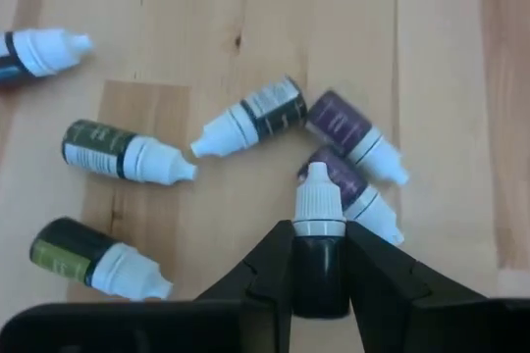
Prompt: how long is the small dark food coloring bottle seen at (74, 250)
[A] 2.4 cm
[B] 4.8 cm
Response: B

